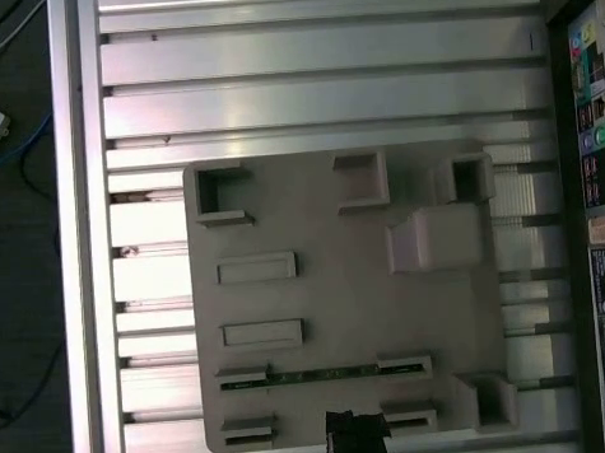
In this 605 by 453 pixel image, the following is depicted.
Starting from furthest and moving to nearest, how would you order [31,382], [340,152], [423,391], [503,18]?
1. [31,382]
2. [503,18]
3. [423,391]
4. [340,152]

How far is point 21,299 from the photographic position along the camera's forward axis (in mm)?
1204

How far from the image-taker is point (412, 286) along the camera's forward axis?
35.4 centimetres

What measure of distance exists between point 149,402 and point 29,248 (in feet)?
3.295

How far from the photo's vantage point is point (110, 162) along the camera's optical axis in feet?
1.228

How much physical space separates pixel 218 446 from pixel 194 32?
0.300m

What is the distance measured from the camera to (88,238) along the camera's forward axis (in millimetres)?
377

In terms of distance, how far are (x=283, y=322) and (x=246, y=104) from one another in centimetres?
16.0

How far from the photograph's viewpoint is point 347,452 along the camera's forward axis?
0.130 meters

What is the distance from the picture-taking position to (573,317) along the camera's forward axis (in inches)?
13.48

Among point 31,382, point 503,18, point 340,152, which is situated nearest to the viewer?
point 340,152

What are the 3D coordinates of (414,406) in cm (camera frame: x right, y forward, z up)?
(7.7, 33.7, -12.3)

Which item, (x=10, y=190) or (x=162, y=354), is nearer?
(x=162, y=354)

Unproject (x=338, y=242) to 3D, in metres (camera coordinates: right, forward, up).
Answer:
(0.026, 0.357, -0.011)

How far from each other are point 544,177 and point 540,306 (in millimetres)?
95

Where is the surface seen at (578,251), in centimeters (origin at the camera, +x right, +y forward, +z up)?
(19.4, 34.2, -1.7)

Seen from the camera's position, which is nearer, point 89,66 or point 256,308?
point 256,308

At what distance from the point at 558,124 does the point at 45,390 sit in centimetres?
124.0

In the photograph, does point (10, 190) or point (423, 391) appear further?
point (10, 190)

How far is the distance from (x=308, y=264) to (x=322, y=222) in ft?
0.103

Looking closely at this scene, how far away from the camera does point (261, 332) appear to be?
1.134 feet

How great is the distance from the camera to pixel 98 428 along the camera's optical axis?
0.366 meters

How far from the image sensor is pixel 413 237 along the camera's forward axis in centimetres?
22.9
